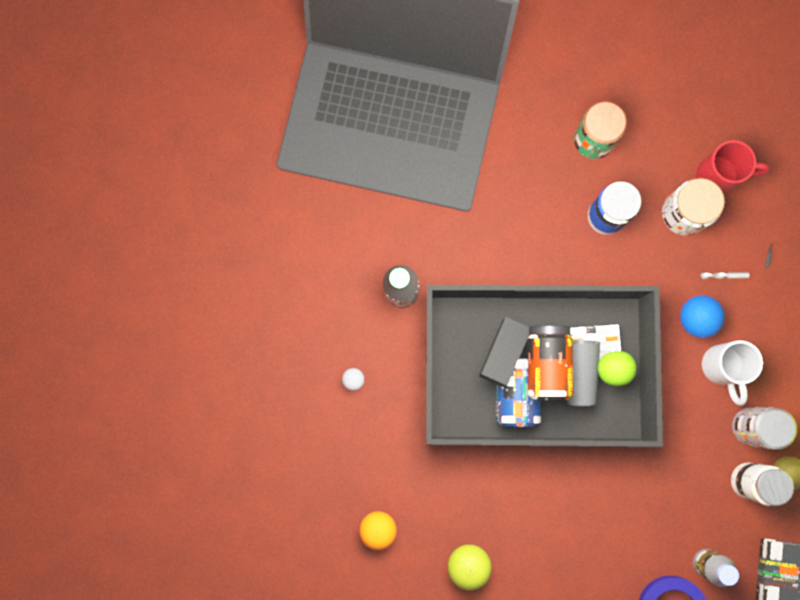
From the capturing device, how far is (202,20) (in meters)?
1.738

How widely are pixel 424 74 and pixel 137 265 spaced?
622 millimetres

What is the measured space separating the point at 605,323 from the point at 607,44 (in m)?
0.510

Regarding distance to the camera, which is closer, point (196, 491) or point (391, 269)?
point (391, 269)

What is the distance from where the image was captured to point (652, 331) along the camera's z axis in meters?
1.551

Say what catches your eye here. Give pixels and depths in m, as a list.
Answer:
- mug (730, 166): 1.677 m
- bottle (401, 286): 1.492 m

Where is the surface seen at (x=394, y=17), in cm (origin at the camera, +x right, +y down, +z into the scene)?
(-0.9, -47.9, 159.6)

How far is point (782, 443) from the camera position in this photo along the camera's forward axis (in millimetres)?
1505

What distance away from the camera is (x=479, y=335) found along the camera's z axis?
65.21 inches

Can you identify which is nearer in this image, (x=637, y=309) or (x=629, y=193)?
(x=629, y=193)

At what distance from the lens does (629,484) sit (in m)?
1.624

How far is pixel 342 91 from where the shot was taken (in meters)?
1.703

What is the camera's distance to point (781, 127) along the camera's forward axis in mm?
1686

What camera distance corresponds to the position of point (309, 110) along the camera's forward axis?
1.701m

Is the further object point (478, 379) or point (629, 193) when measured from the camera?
point (478, 379)

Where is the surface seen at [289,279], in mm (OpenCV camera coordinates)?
(-197, -37, 1680)

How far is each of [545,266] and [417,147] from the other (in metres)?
0.313

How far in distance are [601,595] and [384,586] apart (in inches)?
14.60
